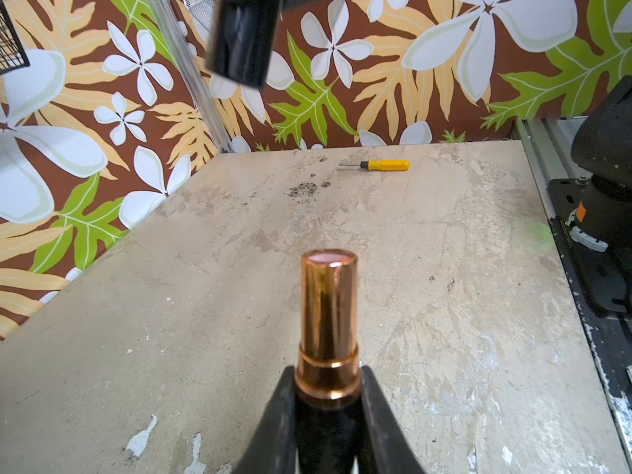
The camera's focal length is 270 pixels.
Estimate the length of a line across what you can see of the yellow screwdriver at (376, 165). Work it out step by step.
Real size ≈ 14.1 cm
Edge pixels: (339, 165), (409, 165)
Size in the image = 409 - 339 = 70 px
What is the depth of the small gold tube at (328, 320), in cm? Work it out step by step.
Real size ≈ 4.0 cm
Edge pixels: (328, 249), (328, 407)
Size in the image = 407 - 249 = 158 px
Depth = focal length · real size / size in the image = 270 · 4.0 / 158 = 6.8 cm
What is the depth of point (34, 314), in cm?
42.3
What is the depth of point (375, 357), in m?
0.266
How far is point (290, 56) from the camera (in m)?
0.590
